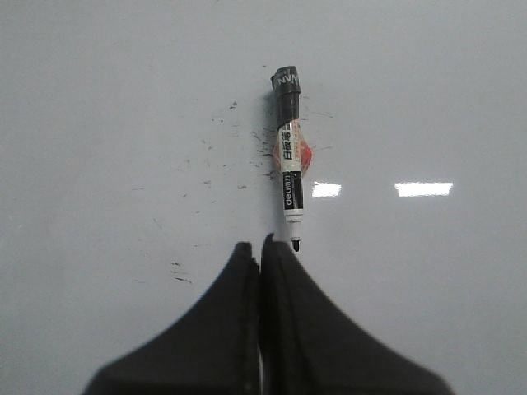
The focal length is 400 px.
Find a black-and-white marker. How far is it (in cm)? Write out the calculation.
Pixel: (290, 164)
Edge pixels: (284, 68), (299, 241)
Size in the image = √((299 - 284)² + (241 - 68)²) = 174 px
Physical size ≈ 13.4 cm
Depth = focal length × physical size / size in the image = 400 × 13.4 / 174 = 30.8 cm
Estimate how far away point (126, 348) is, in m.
0.327
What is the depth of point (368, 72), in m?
0.330
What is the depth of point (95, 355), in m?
0.328
